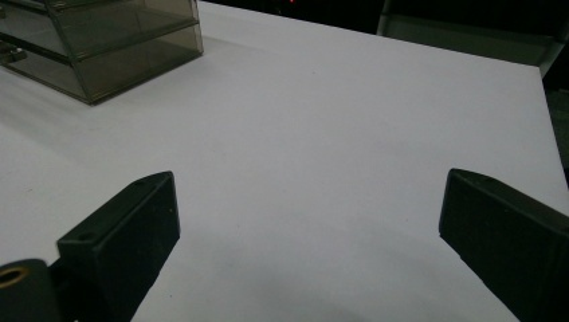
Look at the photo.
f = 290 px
[INFO] the point at (363, 266) depth (from camera): 5.3 in
[INFO] the point at (513, 275)/the point at (32, 103) farther from lens: The point at (32, 103)
[INFO] the point at (282, 31) camera range: 15.2 in
[INFO] closer to camera (the point at (251, 117) vs the point at (420, 32)): The point at (251, 117)
[INFO] distance from the point at (282, 31) to the point at (513, 275): 15.0 in
